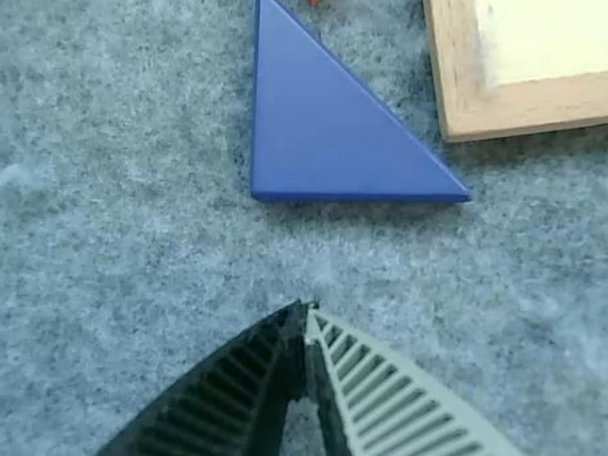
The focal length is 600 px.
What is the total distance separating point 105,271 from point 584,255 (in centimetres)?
10.7

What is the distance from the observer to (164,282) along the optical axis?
0.14m

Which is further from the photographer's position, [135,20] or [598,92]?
[135,20]

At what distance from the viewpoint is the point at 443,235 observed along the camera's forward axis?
0.13m

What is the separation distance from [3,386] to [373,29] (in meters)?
0.12

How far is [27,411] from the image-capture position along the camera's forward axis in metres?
0.14

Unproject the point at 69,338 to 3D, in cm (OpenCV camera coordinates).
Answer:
(-5.2, 2.5, 13.8)

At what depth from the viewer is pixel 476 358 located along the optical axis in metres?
0.13

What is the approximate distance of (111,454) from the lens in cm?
8.7

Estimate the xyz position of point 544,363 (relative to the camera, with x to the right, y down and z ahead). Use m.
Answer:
(0.052, 0.029, 0.127)

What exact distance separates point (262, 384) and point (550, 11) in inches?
3.98

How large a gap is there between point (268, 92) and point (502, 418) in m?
0.09

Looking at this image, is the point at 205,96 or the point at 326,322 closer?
the point at 326,322

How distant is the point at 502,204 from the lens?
13.2 cm

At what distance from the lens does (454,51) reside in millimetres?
128

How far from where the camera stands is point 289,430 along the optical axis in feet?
0.43

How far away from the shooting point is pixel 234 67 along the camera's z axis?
14.0cm

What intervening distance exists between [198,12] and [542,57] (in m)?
0.08

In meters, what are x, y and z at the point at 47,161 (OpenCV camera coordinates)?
(-0.059, -0.015, 0.142)

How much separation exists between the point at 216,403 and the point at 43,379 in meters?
0.06
